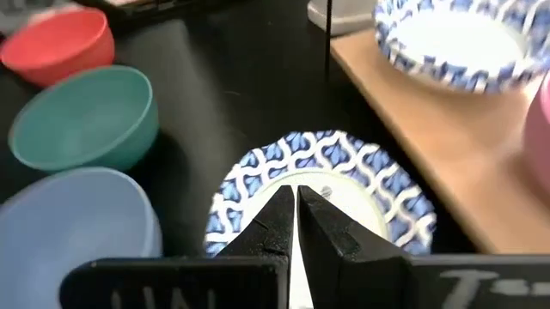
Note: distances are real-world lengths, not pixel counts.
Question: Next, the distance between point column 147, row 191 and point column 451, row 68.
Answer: approx 32.7 cm

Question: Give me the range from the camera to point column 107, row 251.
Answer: 27.0 cm.

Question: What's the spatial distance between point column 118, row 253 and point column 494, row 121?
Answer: ~38.1 cm

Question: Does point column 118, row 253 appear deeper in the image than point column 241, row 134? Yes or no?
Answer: no

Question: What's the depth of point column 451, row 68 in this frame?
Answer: Looks like 24.2 cm.

